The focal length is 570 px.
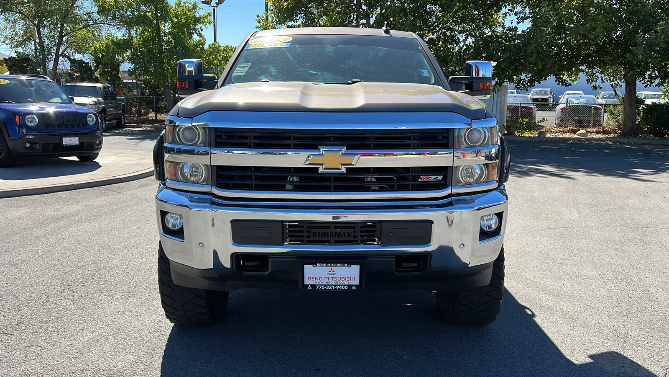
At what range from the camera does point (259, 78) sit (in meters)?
4.38

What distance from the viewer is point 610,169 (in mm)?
12602

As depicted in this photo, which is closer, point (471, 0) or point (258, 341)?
point (258, 341)

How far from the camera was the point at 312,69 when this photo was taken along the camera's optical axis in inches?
177

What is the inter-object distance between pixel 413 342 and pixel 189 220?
159 centimetres

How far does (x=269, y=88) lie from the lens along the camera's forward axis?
372cm

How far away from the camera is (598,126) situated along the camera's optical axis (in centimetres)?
2456

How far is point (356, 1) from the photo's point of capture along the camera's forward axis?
2378 cm

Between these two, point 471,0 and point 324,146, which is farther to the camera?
point 471,0

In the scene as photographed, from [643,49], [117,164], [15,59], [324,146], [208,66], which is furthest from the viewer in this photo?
[15,59]

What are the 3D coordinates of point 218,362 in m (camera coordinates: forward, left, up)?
(3.29, 0.67, -1.00)

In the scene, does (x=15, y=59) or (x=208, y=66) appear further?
(x=15, y=59)

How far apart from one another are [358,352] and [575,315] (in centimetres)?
169

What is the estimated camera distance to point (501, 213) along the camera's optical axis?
3.28 meters

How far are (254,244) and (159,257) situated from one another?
882 mm

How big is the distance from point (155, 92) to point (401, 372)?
28.2 metres

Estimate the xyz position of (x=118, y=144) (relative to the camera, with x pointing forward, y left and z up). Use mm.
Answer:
(17547, 6640, 1356)

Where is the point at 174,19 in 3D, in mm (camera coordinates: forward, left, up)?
(25688, 7179, 7612)

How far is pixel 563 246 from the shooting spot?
5988 mm

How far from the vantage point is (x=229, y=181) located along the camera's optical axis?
317 centimetres

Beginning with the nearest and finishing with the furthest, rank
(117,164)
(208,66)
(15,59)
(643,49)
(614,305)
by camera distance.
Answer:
(614,305), (117,164), (643,49), (208,66), (15,59)

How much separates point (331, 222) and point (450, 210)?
0.65 meters

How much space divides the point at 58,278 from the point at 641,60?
19758 mm
